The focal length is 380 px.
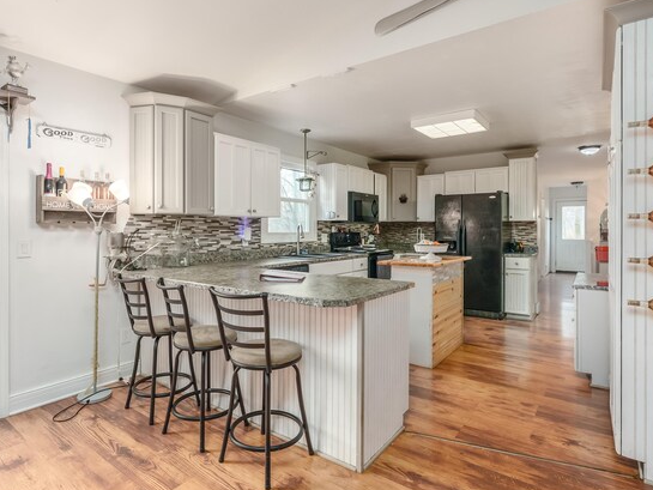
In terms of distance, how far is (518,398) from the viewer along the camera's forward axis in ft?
9.67

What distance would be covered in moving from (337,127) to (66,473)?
4.09 metres

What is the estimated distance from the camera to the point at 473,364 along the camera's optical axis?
367 cm

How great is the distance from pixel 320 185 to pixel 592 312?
3.38m

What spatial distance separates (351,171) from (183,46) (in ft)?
10.7

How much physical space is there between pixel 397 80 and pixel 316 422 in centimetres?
268

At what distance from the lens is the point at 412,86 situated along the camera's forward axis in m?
3.37

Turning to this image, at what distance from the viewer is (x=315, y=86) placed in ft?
10.9

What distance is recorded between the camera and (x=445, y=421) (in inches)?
101

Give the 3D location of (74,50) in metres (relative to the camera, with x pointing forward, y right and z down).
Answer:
(2.62, -1.79, -1.38)

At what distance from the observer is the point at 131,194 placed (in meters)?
3.18

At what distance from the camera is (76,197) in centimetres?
261

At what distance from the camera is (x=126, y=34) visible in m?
2.46

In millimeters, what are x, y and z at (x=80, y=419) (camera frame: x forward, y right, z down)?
(2496, -1648, 1172)

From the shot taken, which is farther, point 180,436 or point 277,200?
point 277,200

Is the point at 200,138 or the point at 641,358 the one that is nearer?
the point at 641,358

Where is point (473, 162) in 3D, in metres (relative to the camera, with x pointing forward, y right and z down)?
(6.41, 2.40, -1.36)

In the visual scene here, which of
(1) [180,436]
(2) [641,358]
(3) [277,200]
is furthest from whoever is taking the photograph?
(3) [277,200]

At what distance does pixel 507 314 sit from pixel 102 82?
5.72m

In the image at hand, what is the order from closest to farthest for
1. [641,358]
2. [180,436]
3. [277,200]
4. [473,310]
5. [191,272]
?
[641,358] → [180,436] → [191,272] → [277,200] → [473,310]

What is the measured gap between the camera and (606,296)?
3161 millimetres

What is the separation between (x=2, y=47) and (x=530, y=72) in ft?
12.7

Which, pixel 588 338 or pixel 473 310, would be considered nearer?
pixel 588 338
